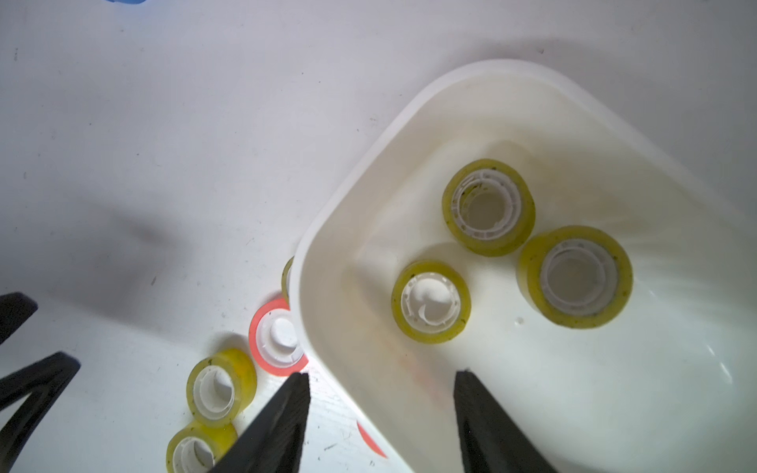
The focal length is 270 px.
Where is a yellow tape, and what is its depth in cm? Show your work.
Position in the image: (217, 405)
Opposite edges: (208, 358), (235, 416)
Size in the image = sqrt((235 - 208)^2 + (416 - 358)^2) = 64 px
Actual size ≈ 4.3 cm
Depth = focal length * actual size / size in the image = 270 * 4.3 / 64 = 18.1 cm
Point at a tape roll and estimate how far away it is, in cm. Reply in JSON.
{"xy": [574, 265], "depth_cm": 13.9}
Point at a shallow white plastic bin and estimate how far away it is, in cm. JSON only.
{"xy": [634, 395], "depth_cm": 16.0}
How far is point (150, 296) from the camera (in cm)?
22.2
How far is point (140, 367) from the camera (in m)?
0.223
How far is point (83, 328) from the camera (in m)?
0.233
